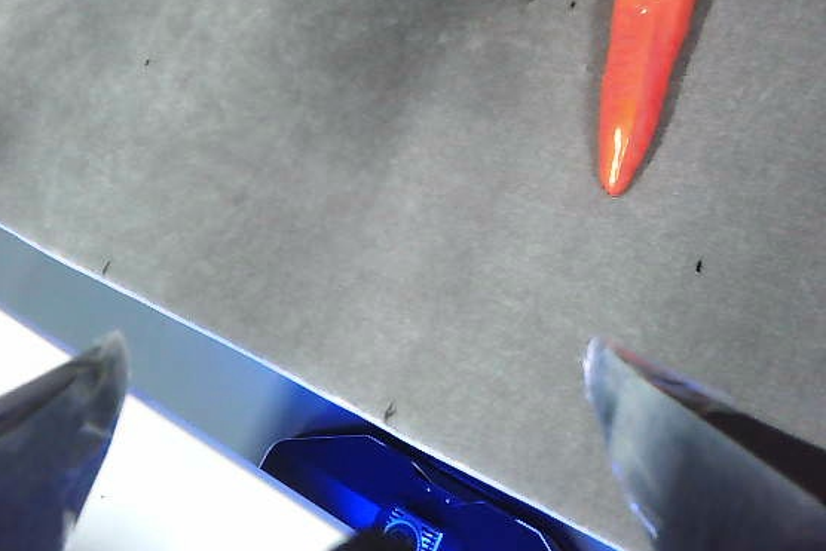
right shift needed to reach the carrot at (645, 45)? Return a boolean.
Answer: True
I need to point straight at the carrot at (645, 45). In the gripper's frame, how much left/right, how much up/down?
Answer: 13.8 cm right / 3.7 cm up
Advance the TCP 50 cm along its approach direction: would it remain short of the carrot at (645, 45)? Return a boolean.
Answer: False
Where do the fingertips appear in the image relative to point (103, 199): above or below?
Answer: Below
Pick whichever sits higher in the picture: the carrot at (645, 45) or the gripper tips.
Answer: The carrot at (645, 45)
